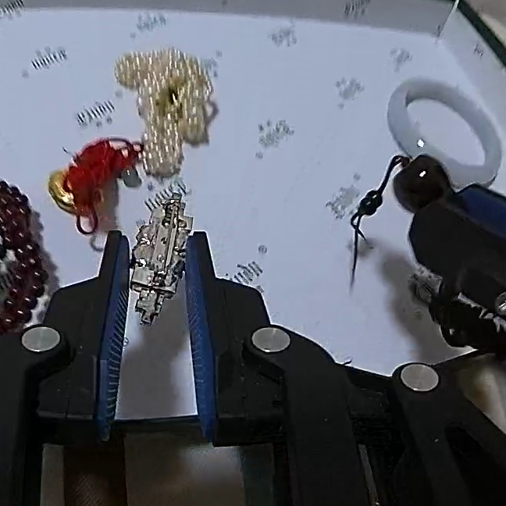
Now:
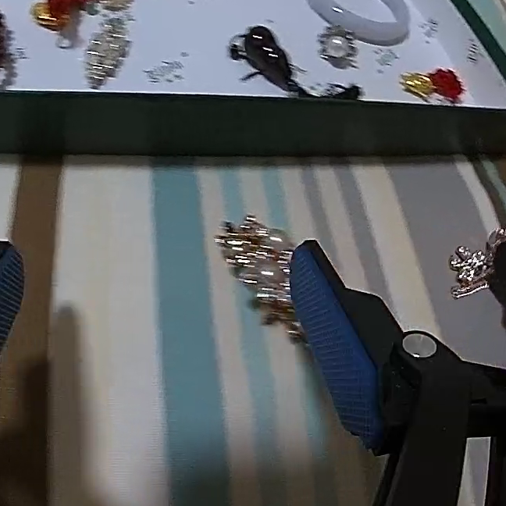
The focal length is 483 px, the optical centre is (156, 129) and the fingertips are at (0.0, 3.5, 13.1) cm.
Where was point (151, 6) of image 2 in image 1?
[208, 164]
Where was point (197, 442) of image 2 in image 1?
out of view
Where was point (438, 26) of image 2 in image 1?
out of view
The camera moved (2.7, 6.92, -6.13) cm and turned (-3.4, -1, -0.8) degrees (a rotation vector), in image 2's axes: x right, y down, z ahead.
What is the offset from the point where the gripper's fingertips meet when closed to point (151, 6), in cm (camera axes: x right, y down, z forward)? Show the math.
Same point in image 1: (208, 164)
Lens distortion: small
Corrected for the turn = (208, 164) rotated by (3.4, 1, 0.8) degrees = (216, 136)
Disparity in y = 136 - 6 = 130 px
Pixels from centre = 136 - 129 = 7 px
Depth = (focal length * move down - pixels from centre * move ahead) / disparity = (483 * 6.92 - 7 * (-6.13)) / 130 = (3342.36 - (-42.91)) / 130 = 3385.27 / 130 = 26.0 cm
Right of the camera = (x - centre x) * depth / focal length = (151 - 156) * 26.0 / 483 = -0.3 cm
Down from the camera = (y - centre y) * depth / focal length = (6 - 129) * 26.0 / 483 = -6.6 cm
From the fingertips = (right, down, depth) - fingertips = (-0.3, -6.6, 26.0) - (0.0, 3.5, 13.1) = (-0.3, -10.1, 12.9) cm
Between the fingers? no
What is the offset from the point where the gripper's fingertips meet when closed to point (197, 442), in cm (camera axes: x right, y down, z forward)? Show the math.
Same point in image 1: out of view, so can't triangulate
Estimated depth ≈ 11.9 cm
Right of the camera ≈ 1.2 cm
Down from the camera ≈ 9.2 cm
From the fingertips = (right, down, depth) - fingertips = (1.2, 9.2, 11.9) - (0.0, 3.5, 13.1) = (1.2, 5.7, -1.2) cm
Between the fingers? no
